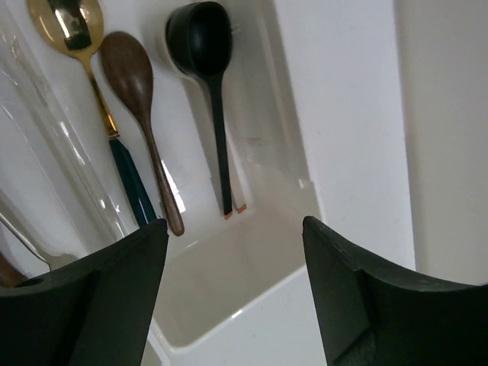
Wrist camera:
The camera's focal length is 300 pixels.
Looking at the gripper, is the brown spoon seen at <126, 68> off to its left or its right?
left
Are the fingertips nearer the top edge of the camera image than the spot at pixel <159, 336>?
yes
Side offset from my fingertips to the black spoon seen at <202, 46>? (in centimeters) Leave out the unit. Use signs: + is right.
-2.2
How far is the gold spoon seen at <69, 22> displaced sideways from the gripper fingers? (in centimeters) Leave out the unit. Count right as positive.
-10.3
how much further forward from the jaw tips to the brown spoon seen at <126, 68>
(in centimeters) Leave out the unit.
10.7
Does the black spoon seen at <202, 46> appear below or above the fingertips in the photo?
above
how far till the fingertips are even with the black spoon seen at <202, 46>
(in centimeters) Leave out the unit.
11.5
